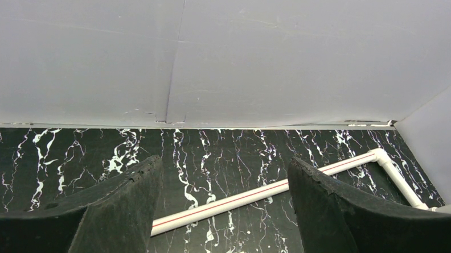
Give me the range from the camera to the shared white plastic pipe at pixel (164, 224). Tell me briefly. Maybe 44.4 centimeters.
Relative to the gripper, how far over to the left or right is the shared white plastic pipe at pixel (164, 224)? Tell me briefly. It's 11.3 centimeters to the left.
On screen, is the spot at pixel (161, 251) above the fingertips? No.
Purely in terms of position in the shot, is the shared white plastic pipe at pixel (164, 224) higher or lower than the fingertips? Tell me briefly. The shared white plastic pipe at pixel (164, 224) is lower in the shot.
